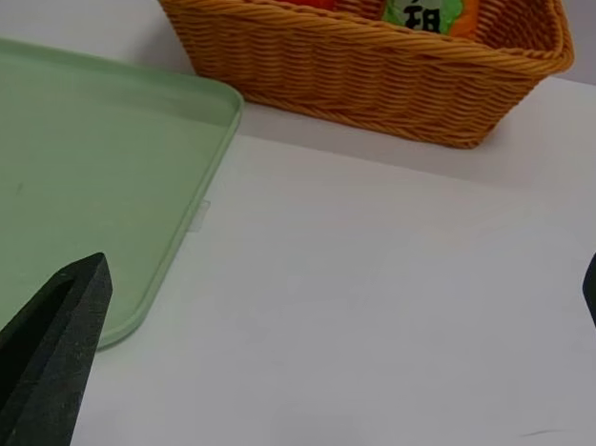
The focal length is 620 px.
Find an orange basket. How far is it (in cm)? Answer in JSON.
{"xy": [352, 70], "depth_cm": 42.3}
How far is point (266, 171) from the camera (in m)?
0.416
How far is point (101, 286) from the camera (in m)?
0.125
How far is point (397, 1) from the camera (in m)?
0.471
